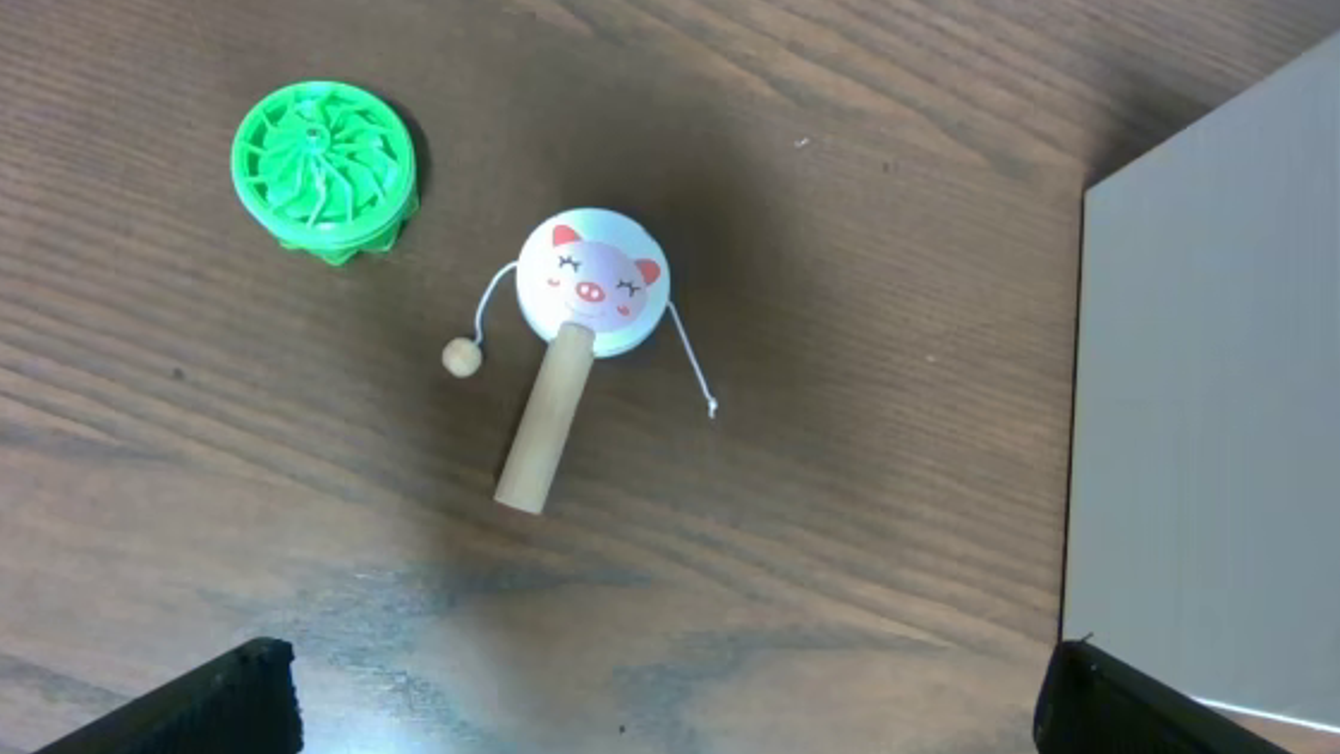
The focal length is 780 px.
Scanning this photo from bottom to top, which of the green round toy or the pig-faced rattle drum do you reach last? the green round toy
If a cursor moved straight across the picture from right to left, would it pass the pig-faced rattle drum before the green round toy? yes
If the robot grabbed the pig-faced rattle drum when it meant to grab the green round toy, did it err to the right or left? right
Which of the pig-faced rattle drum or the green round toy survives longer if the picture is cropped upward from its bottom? the green round toy
